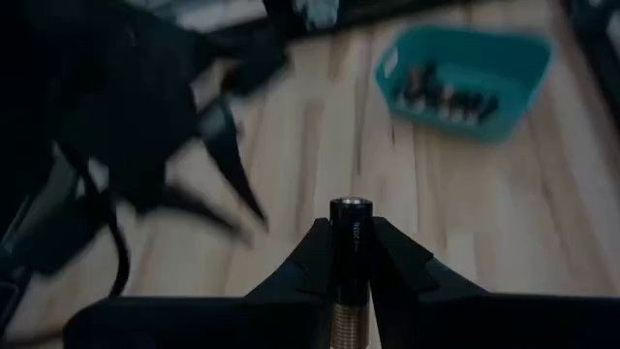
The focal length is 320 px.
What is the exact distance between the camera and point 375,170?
35.4cm

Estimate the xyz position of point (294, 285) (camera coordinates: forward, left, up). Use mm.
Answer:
(61, 4, -21)

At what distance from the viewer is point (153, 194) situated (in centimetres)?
18.0

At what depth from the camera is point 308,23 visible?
0.49 meters

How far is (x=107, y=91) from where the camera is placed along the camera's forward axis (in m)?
0.16

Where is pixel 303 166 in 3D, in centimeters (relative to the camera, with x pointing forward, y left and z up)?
(38.9, 1.1, 1.2)

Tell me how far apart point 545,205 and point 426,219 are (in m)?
0.10

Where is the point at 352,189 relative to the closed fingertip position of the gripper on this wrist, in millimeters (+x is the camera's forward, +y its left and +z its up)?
(243, -34, 4)

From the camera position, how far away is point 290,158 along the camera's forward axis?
0.40 metres

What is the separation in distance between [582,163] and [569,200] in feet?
0.13

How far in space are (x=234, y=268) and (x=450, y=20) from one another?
0.42m

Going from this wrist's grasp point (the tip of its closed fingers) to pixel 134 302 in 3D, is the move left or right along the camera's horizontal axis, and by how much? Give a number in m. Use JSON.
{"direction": "left", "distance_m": 0.031}

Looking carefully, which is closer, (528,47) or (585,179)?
(585,179)

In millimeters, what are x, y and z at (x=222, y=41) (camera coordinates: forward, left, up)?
(538, 155, 231)

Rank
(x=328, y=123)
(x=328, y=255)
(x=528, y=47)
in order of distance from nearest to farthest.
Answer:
1. (x=328, y=255)
2. (x=528, y=47)
3. (x=328, y=123)

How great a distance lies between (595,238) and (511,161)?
0.09 metres

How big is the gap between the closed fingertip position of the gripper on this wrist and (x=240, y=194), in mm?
120

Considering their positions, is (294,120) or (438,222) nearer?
(438,222)

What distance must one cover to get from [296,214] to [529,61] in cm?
28.5

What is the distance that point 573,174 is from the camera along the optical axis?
285mm

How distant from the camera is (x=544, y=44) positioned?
292 millimetres

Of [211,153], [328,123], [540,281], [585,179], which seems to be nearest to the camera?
[211,153]

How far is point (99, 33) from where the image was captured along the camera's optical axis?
163 millimetres

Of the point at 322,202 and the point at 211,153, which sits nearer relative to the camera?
the point at 211,153

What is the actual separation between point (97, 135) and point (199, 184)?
10.83 inches

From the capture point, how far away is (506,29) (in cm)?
38.7

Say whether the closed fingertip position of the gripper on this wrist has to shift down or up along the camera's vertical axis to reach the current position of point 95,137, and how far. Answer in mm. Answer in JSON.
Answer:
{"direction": "up", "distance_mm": 39}
